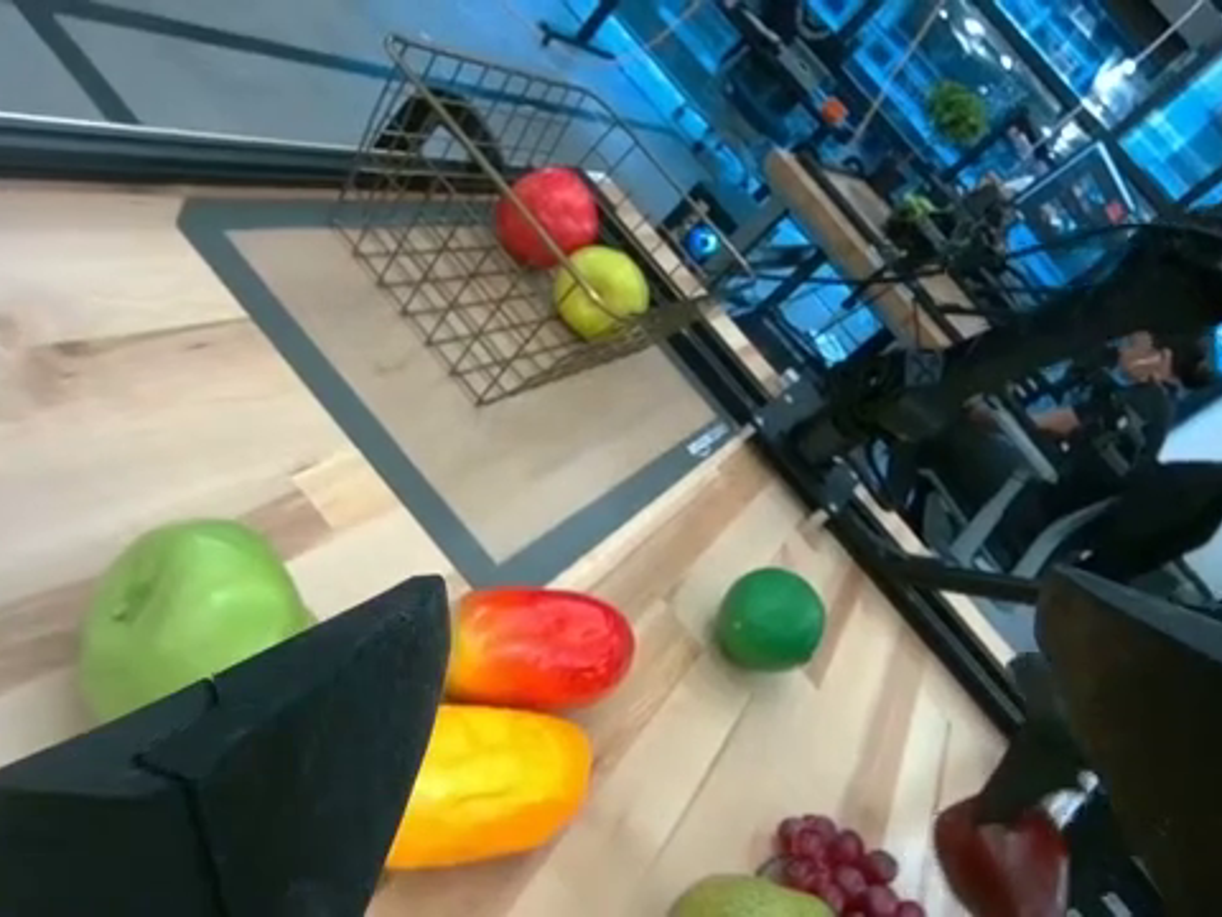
If this were one lens of a stereo pair, which would show the smaller disparity between left and right images: the red fruit at <543, 645> or the lime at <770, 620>?
A. the lime
B. the red fruit
Answer:
A
Between the claim that the lime is further left than the red fruit at <543, 645> and the claim that the red fruit at <543, 645> is further left than the lime, which is mistaken, the second claim or the first claim?
A. the second claim
B. the first claim
Answer:
B
If things can only be pushed leftward in the camera's view, which of the lime or the red fruit at <543, 645> should be pushed to widen the gap between them?
A. the red fruit
B. the lime
Answer:
A
If an editor dragged the two together until they overlapped, respecting occlusion by depth, which of the red fruit at <543, 645> or the lime would get covered?
A. the red fruit
B. the lime
Answer:
B
